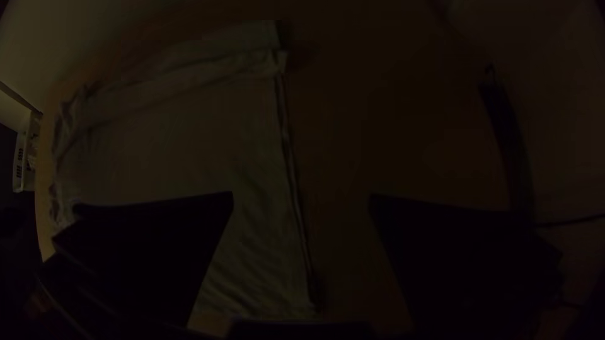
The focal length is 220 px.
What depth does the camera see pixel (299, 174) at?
236 mm
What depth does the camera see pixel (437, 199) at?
217 mm
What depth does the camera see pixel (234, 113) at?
258 mm
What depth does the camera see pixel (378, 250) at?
209 mm
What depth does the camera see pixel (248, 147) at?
247 mm
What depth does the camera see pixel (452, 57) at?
266 mm
